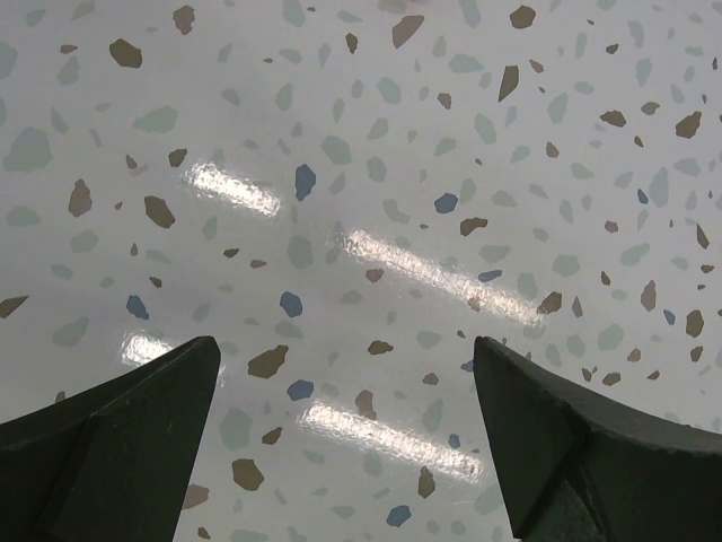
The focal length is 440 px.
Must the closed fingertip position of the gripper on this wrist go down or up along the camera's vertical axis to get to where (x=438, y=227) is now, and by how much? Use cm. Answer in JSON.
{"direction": "up", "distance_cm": 5.4}

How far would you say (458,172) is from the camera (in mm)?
278

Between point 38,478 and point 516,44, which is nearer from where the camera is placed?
point 38,478

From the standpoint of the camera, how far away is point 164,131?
25.1 cm

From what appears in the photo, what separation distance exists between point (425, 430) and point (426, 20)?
0.844 ft

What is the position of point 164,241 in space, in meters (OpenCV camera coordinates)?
(-0.117, -0.019, 0.251)

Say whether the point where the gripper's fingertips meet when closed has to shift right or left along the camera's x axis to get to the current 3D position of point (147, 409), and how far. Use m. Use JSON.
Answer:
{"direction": "left", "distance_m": 0.042}

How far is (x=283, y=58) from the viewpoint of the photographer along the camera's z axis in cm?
26.2

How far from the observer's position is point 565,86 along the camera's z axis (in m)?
0.290

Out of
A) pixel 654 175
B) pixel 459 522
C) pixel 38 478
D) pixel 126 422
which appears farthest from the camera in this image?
pixel 654 175

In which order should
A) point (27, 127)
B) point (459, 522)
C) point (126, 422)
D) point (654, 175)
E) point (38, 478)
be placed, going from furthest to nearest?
1. point (654, 175)
2. point (459, 522)
3. point (27, 127)
4. point (126, 422)
5. point (38, 478)

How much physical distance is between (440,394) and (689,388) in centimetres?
18.0

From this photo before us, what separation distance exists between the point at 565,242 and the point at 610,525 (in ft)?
0.808

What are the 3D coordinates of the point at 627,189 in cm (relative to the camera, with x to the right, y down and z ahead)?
(17.6, -5.8, 29.6)

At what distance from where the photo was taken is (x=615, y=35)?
296 mm

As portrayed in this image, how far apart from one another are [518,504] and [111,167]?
0.846 ft

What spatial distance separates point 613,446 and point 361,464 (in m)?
0.222

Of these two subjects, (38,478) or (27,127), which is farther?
(27,127)

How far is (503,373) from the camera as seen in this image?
0.117 metres

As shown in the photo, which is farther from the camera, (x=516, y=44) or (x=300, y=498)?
(x=516, y=44)

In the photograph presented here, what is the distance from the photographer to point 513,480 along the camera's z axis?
11.0cm

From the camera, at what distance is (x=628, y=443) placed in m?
0.064

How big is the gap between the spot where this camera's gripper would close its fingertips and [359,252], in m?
0.125

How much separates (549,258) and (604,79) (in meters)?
0.128

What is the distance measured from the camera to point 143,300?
0.816ft

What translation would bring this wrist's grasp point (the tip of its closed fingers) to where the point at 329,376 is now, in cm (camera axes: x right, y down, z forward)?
(-1.5, 3.7, 11.6)

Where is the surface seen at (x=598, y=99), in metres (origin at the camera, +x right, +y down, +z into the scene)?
(0.155, -0.118, 0.293)
